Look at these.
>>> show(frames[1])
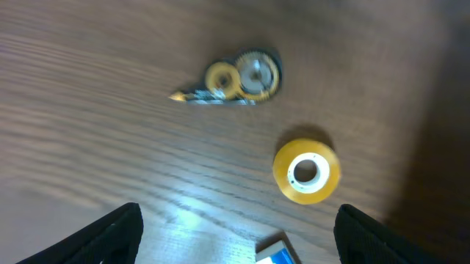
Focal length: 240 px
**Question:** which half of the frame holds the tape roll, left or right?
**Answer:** right

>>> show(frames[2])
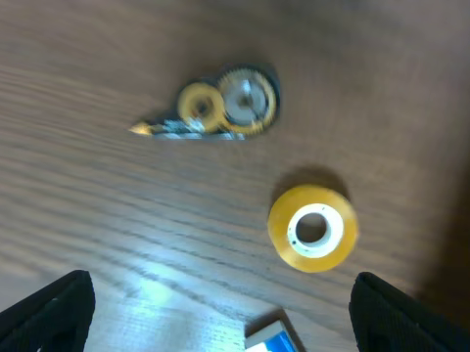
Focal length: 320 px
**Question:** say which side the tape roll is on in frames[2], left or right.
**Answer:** right

